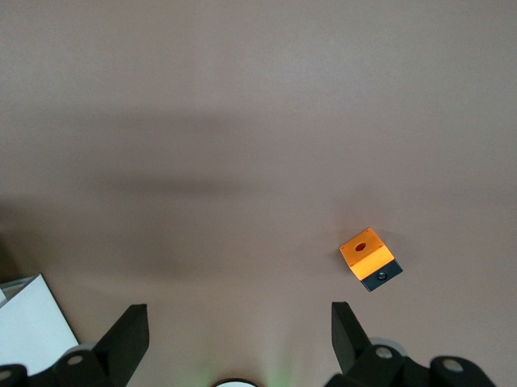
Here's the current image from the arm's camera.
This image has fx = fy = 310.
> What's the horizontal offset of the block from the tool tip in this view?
right by 20.2 centimeters
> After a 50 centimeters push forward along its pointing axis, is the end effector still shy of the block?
no
